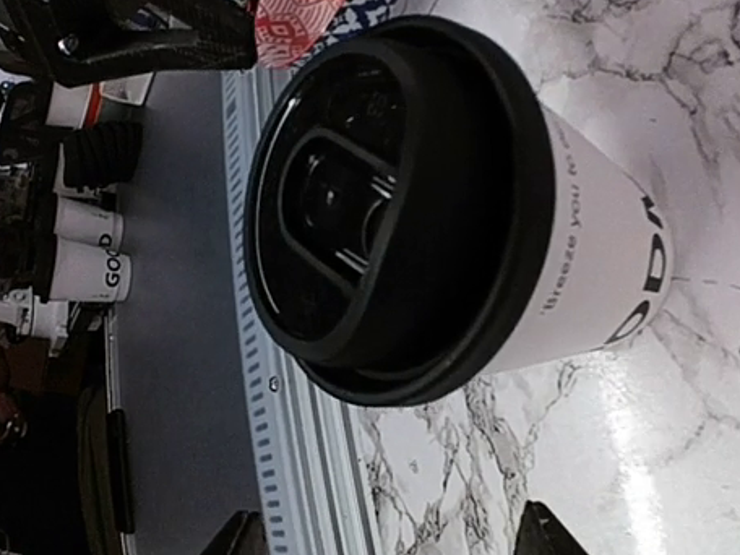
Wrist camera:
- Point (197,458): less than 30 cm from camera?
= No
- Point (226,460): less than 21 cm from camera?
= No
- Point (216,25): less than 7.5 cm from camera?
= No
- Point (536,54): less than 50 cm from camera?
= Yes
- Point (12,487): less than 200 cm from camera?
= Yes
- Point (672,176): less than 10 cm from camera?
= No
